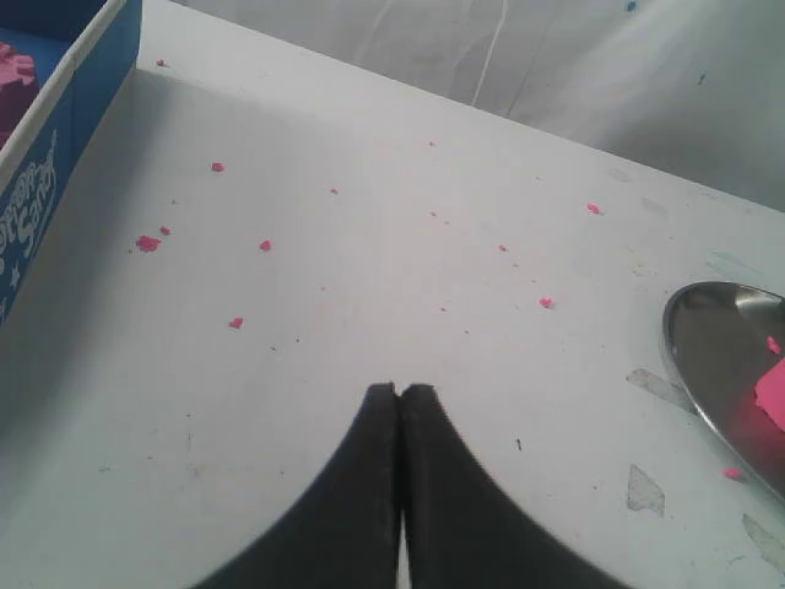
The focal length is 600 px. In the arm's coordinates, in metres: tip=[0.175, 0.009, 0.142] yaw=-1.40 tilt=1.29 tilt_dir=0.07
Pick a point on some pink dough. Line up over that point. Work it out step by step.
Pink dough: at (20, 91)
Spot straight below the gripper: below the picture
Error right in the picture ≈ -0.206 m
Error up in the picture ≈ 0.301 m
Picture right, in the arm's axes = (cos(yaw), sin(yaw)) = (cos(-1.40), sin(-1.40)) = (0.170, -0.985)
Picture up, in the arm's axes = (-sin(yaw), cos(yaw)) = (0.985, 0.170)
Move = error right × picture right + error up × picture up = -0.206 × (0.170, -0.985) + 0.301 × (0.985, 0.170) = (0.261, 0.254) m
Target = tip + move = (0.175, 0.009) + (0.261, 0.254) = (0.436, 0.263) m
Distance to move = √(0.261² + 0.254²) = 0.364 m
Already lined up (within 0.02 m)? 0.364 ≥ 0.02, so no
